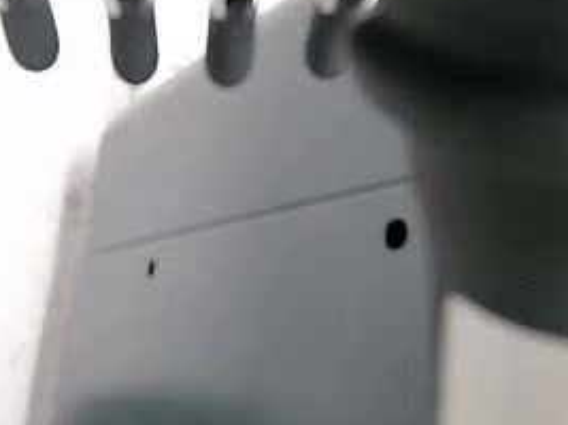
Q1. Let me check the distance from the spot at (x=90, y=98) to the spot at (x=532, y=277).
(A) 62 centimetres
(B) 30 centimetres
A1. (A)

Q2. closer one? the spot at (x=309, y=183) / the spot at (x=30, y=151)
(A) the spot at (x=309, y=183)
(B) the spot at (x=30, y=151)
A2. (A)

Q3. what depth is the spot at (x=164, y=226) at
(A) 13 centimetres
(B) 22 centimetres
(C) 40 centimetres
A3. (C)

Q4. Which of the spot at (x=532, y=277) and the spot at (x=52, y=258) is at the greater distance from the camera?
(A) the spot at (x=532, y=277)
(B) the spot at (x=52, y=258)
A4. (B)

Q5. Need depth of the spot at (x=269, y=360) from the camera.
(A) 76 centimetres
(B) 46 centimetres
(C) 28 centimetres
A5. (C)

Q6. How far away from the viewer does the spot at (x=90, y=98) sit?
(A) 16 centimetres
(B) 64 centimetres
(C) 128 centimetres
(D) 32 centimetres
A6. (B)

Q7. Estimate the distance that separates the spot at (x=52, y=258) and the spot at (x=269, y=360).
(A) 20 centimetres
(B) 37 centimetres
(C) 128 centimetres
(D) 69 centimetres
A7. (B)

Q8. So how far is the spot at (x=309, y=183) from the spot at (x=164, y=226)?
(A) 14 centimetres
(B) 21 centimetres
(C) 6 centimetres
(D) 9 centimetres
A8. (A)

